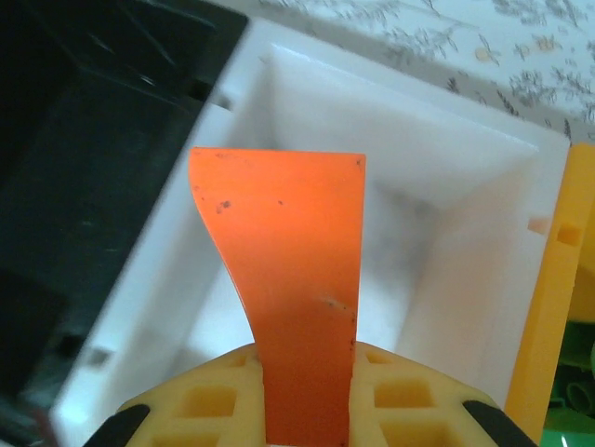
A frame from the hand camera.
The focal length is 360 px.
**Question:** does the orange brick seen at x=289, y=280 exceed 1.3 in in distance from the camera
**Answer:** yes

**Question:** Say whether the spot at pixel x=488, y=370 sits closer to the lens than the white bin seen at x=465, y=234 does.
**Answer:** yes

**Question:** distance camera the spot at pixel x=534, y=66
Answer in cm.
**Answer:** 22.2 cm

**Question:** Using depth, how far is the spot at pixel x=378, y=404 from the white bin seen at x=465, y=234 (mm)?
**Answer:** 108 mm

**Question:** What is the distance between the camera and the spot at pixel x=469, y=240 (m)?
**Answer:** 0.149 m

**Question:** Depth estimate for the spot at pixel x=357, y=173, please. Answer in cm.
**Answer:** 6.1 cm

